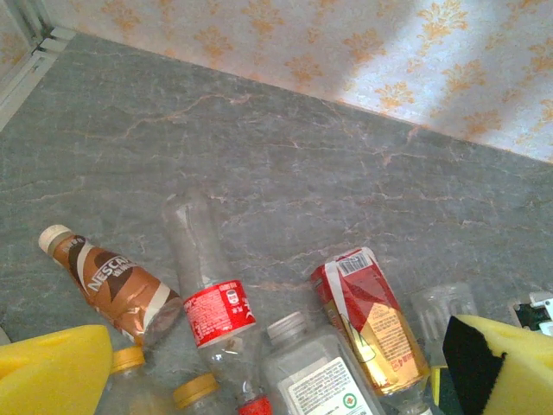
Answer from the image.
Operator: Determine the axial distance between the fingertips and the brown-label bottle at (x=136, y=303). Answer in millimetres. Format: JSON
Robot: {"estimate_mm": 167}
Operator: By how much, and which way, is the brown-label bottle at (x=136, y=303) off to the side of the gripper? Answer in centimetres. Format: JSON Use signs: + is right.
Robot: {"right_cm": -12.6}
